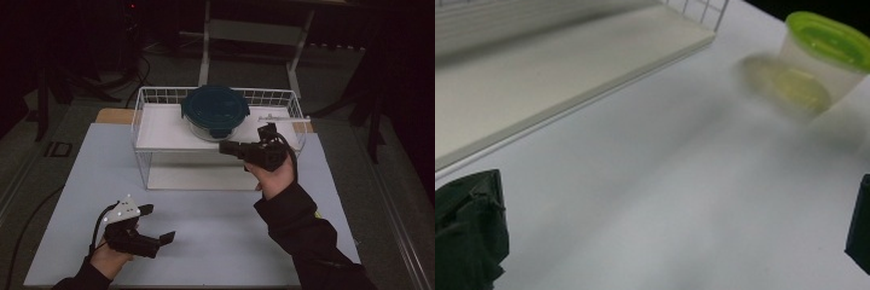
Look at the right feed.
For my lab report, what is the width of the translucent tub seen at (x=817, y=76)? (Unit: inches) around 3.1 inches
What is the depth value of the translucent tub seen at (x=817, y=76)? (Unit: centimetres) around 34.1 centimetres
